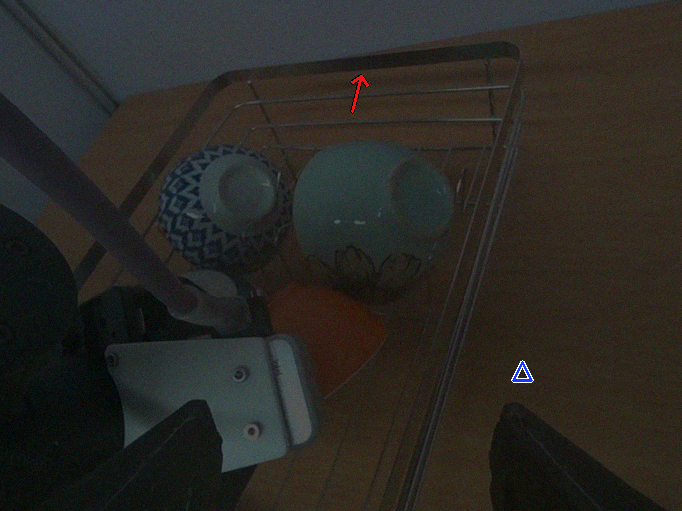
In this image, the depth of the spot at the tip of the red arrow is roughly 58.6 centimeters.
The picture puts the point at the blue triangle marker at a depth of 31.9 centimeters.
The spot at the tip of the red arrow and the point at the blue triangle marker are 41.0 centimeters apart.
